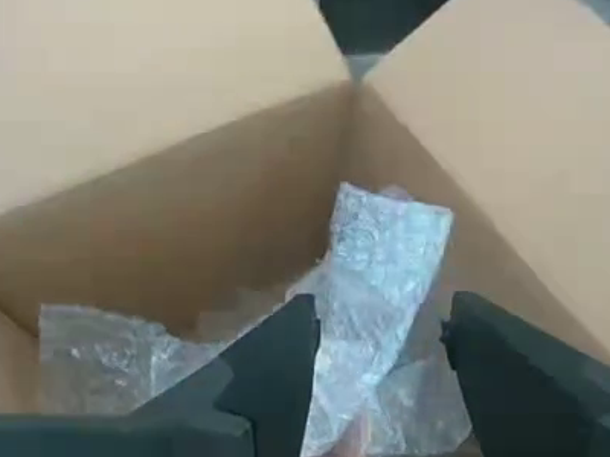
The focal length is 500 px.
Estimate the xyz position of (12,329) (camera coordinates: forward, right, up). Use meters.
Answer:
(0.263, -0.150, -0.052)

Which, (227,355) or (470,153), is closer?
(227,355)

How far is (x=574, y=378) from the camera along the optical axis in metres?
0.064

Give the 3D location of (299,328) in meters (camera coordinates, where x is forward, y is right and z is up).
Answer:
(0.085, -0.001, -0.017)

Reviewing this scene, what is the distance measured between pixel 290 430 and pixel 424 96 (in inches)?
8.37

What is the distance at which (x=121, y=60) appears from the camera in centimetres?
24.4

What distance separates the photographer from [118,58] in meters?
0.243

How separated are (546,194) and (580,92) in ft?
0.165

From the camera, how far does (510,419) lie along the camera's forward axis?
76mm

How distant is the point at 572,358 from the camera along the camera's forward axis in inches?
2.79

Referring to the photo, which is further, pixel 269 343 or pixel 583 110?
pixel 583 110

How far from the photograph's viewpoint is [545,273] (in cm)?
21.4

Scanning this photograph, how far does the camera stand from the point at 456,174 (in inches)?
9.41

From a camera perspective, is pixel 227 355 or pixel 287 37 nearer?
pixel 227 355

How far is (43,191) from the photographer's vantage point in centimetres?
22.7

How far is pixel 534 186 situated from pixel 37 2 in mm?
249

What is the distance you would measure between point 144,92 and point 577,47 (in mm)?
208

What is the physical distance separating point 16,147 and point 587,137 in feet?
0.847

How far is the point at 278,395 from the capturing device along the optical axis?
0.068m

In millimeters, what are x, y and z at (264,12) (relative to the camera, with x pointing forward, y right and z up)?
(263, -21, 115)

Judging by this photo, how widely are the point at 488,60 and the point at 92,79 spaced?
0.193m
